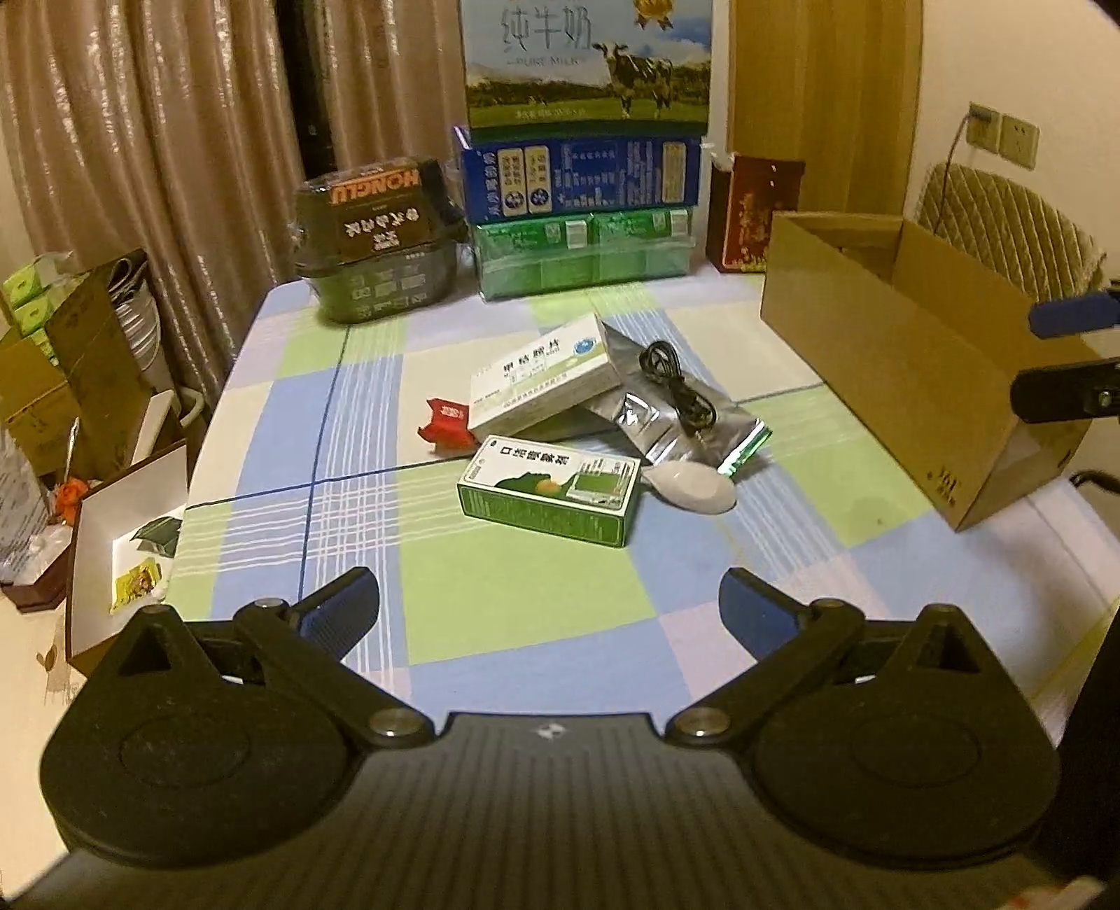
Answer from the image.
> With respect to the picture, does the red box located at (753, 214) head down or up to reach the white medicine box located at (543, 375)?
down
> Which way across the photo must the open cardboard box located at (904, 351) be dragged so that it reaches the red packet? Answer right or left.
left
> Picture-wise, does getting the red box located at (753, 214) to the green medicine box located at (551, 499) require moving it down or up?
down
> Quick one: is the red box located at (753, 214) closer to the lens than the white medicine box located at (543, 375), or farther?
farther
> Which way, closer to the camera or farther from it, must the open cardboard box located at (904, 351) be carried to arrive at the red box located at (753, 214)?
farther
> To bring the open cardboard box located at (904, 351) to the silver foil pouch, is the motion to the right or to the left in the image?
left
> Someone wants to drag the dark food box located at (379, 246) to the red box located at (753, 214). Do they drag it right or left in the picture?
right
